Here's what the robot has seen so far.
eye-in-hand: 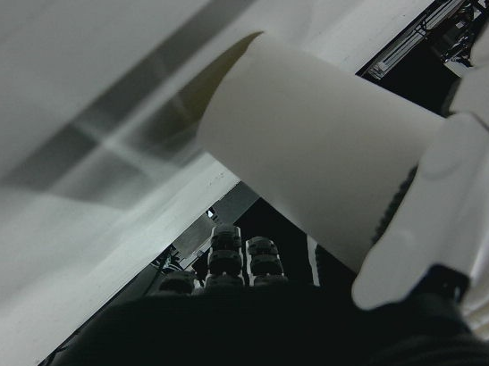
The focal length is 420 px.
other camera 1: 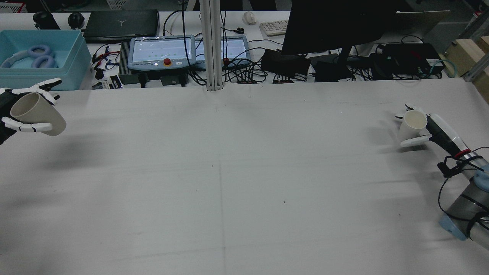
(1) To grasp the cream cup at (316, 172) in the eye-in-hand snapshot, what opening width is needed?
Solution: roughly 6.7cm
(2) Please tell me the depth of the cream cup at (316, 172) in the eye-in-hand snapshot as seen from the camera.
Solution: roughly 12.4cm
